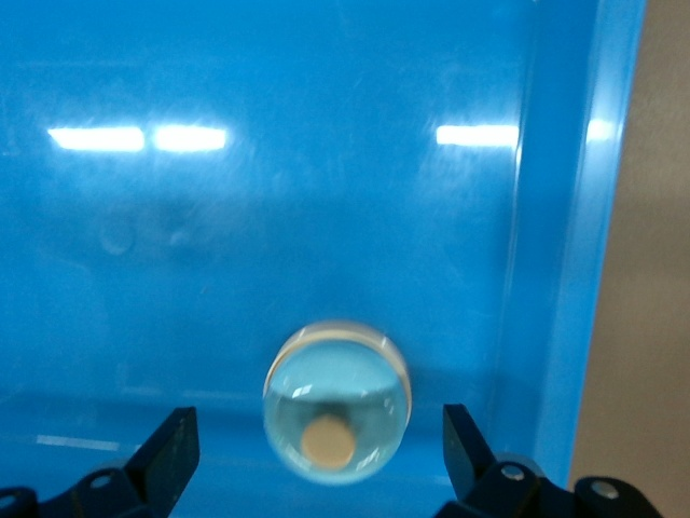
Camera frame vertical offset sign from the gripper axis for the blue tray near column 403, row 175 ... up
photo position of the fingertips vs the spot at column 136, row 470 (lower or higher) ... higher
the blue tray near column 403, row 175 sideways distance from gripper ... right: 3.4 cm
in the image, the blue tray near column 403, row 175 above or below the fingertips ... above
